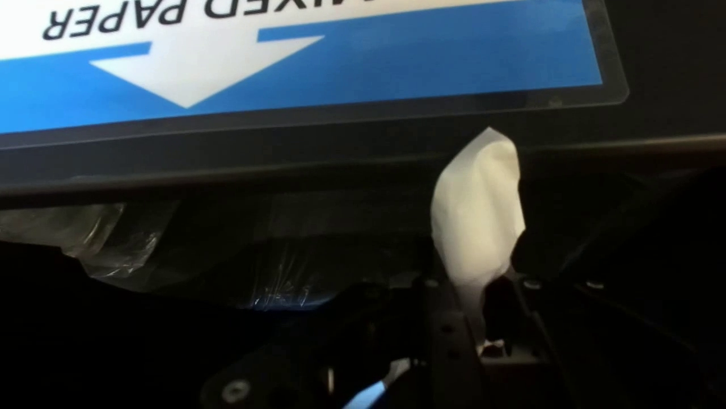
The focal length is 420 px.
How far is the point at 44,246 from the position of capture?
29.9 cm

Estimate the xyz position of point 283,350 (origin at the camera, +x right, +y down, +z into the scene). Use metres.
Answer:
(-0.018, 0.033, 0.096)

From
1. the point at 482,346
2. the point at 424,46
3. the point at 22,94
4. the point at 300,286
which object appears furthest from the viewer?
the point at 300,286

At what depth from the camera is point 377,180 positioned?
0.473 ft

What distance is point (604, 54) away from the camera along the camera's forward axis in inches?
5.50

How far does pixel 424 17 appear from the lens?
15.4cm

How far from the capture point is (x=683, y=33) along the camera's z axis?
0.458 ft

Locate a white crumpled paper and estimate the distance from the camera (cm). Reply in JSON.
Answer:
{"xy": [480, 211], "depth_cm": 12.4}

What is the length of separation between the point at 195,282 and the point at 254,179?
1.034 ft

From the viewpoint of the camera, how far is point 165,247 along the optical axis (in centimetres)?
35.5

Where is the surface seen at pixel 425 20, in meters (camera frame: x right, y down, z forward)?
(0.023, -0.069, 0.154)

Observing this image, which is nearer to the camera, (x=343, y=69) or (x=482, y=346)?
(x=482, y=346)

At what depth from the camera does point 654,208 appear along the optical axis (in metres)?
0.231

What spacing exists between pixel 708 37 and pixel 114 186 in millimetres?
213

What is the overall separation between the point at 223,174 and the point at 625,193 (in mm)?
200

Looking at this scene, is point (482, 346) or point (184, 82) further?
point (184, 82)

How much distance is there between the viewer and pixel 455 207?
0.124 m

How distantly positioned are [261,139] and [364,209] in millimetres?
377
